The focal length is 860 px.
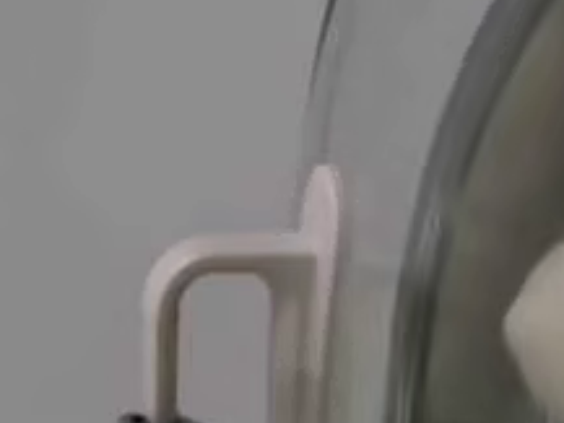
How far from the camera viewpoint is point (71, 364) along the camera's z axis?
0.564 metres

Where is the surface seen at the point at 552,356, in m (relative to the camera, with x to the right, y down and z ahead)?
(0.091, 0.050, 0.314)

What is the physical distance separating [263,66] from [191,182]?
88mm

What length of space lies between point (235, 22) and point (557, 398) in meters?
0.326

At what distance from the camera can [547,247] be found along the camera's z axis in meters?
0.355

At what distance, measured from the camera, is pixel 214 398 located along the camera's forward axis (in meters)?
0.582

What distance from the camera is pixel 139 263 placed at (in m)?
0.563

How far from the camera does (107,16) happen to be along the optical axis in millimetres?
540

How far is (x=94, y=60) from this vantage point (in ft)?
1.778

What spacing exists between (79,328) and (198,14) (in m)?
0.221

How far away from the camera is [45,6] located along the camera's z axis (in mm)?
533

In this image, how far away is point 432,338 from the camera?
37.6cm

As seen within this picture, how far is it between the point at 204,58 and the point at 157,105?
0.138ft

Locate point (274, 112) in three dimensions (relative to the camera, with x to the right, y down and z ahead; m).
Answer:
(-0.007, -0.064, 0.565)

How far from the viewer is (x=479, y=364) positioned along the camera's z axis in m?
0.370

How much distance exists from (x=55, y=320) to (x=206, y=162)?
0.146 m

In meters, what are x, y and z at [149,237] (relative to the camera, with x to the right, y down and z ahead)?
(-0.089, 0.017, 0.562)
